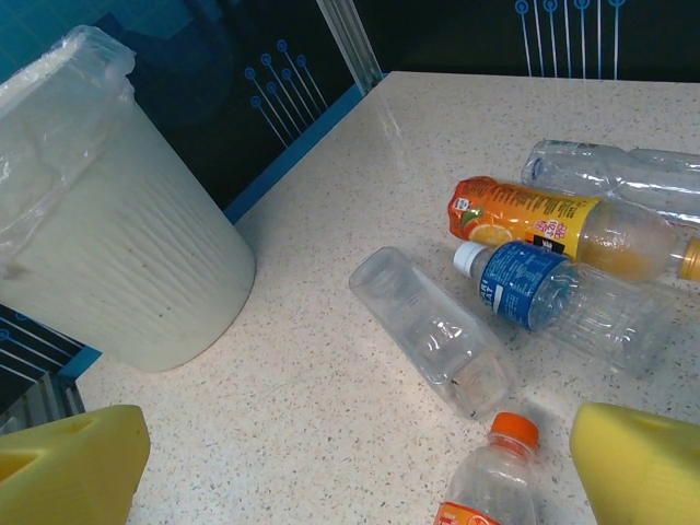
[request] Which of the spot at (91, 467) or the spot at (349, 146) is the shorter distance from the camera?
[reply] spot at (91, 467)
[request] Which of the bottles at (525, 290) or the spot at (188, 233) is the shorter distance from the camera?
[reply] bottles at (525, 290)
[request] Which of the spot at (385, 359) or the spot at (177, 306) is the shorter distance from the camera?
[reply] spot at (385, 359)
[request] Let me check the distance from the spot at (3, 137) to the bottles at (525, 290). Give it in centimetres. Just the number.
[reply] 39.2
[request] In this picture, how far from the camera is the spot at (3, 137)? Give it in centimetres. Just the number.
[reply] 30.4
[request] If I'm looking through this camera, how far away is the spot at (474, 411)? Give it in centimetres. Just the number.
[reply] 30.1
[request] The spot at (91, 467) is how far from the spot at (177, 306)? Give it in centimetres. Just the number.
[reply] 40.6
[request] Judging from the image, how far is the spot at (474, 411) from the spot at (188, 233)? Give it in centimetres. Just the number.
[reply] 33.0
